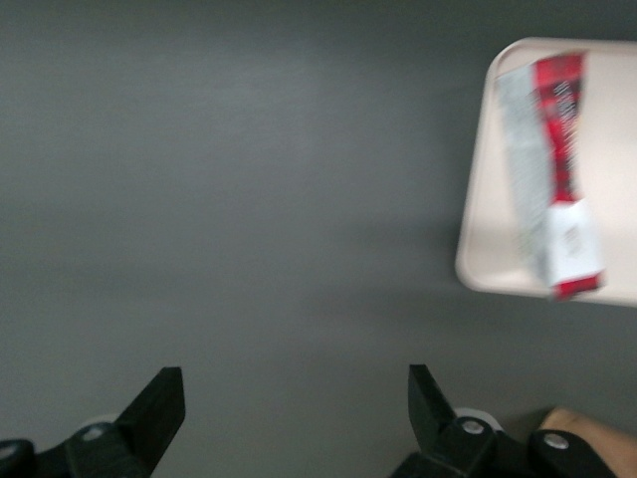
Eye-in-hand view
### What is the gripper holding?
The gripper isn't holding anything.

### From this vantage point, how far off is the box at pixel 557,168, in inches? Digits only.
13.2

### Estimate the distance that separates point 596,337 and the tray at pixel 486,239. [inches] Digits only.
7.3

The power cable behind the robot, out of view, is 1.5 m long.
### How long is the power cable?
1.5 m

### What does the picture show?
A blurry red tartan package lies in a pale tray on a dark grey surface, with black gripper fingers at the bottom edge.

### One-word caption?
Workspace

